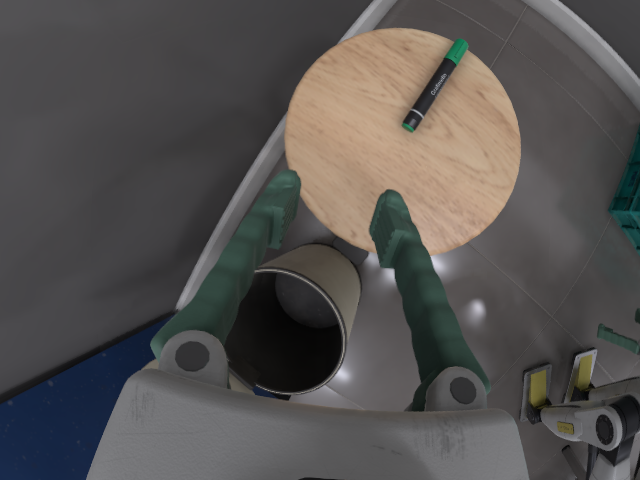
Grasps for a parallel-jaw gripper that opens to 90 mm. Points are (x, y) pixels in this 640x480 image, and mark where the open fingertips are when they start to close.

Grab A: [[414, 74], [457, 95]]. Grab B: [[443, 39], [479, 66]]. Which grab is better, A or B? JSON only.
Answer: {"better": "A", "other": "off_balance"}

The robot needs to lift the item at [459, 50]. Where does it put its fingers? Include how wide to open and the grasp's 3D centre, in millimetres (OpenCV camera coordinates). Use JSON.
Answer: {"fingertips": [[421, 76], [450, 94]], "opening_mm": 39, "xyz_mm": [134, -180, 288]}

